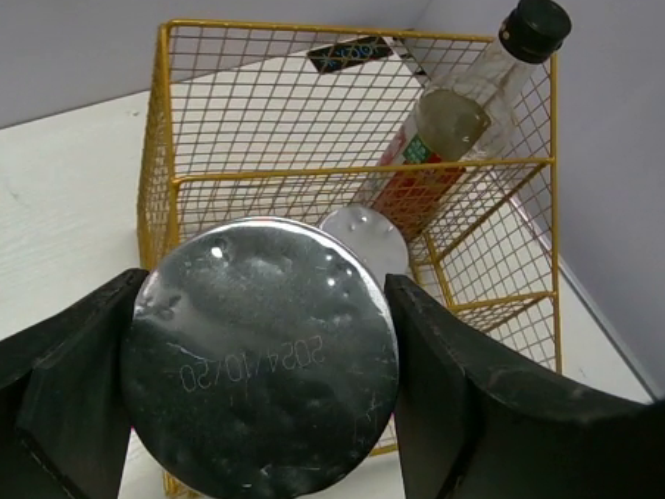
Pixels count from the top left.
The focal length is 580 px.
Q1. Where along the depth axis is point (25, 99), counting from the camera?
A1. 18.1 in

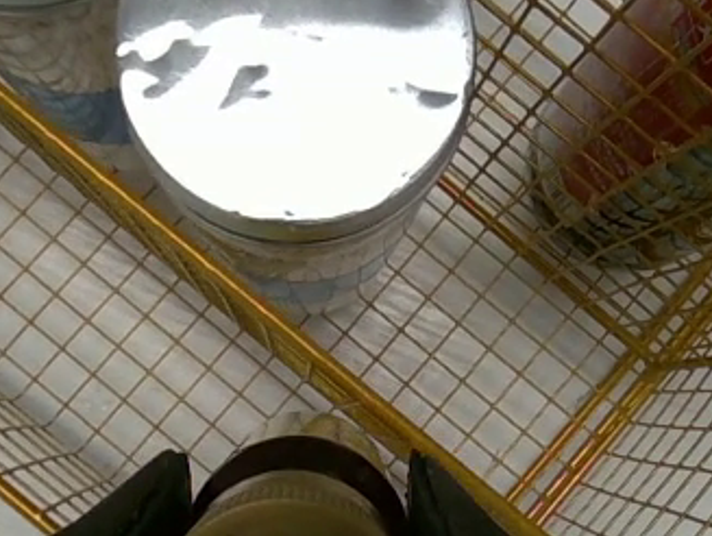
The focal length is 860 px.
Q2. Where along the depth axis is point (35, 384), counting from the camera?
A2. 12.1 in

